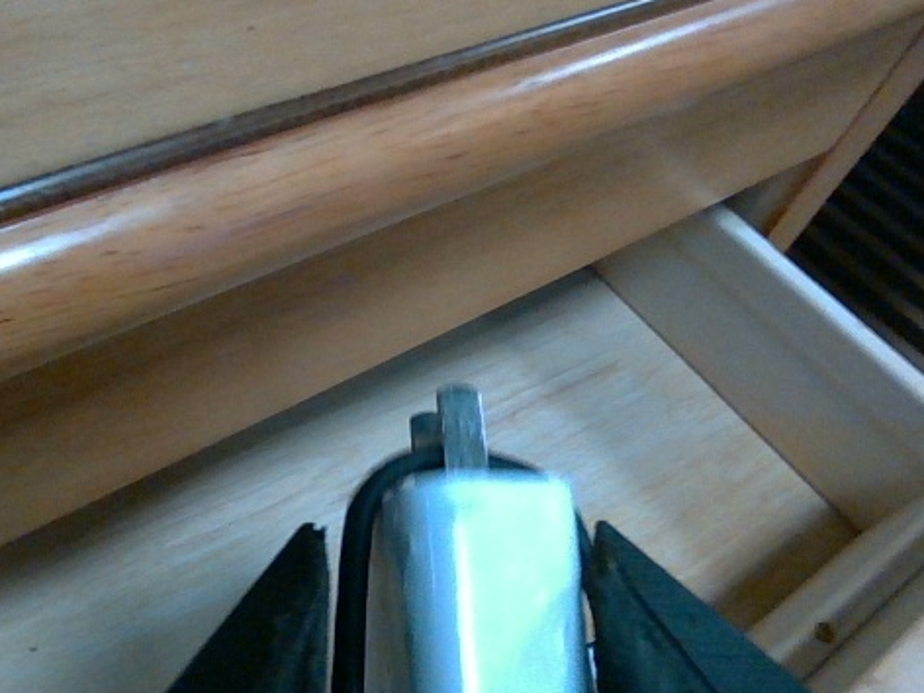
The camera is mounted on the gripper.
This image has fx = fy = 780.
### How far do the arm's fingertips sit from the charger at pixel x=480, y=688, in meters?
0.023 meters

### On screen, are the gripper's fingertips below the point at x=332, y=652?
no

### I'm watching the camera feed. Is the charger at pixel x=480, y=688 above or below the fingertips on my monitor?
below

